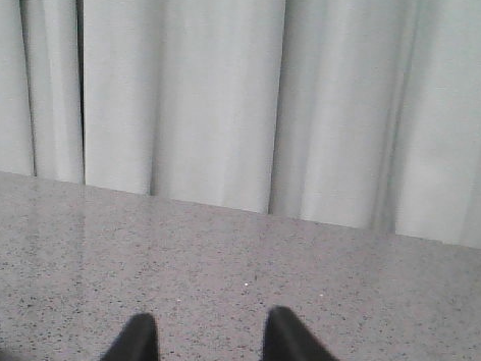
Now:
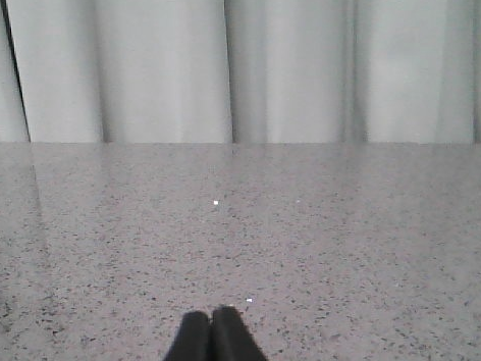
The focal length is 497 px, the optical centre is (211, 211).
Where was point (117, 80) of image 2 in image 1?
[171, 140]
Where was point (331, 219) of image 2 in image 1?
[349, 321]
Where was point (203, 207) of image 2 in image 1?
[234, 287]
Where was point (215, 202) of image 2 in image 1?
[246, 282]
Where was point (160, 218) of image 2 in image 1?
[195, 293]
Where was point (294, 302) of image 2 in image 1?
out of view
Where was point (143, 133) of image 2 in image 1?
[186, 190]
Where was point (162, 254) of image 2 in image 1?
[194, 335]
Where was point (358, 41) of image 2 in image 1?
[398, 140]
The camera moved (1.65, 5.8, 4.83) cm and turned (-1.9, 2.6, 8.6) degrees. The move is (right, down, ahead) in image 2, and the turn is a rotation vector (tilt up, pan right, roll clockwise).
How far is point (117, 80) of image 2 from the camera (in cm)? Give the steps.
Same point in image 1: (171, 140)
Lens distortion: small
With the camera's turn undone = (171, 140) rotated by (1.9, -2.6, -8.6) degrees = (136, 131)
Shift in y = 131 − 80 = 51 px
Pixels from centre = 131 − 211 = -80 px
Depth = (focal length × move down − pixels from centre × move ahead) / shift = (497 × 5.8 − (-80) × 4.83) / 51 = (2882.6 − (-386.4)) / 51 = 3269 / 51 = 64.1 cm
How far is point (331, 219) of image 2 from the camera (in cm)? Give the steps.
Same point in image 1: (349, 321)
Lens distortion: small
With the camera's turn undone = (349, 321) rotated by (1.9, -2.6, -8.6) degrees = (338, 283)
Shift in y = 283 − 219 = 64 px
Pixels from centre = 283 − 211 = 72 px
Depth = (focal length × move down − pixels from centre × move ahead) / shift = (497 × 5.8 − 72 × 4.83) / 64 = (2882.6 − 347.76) / 64 = 2534.84 / 64 = 39.6 cm
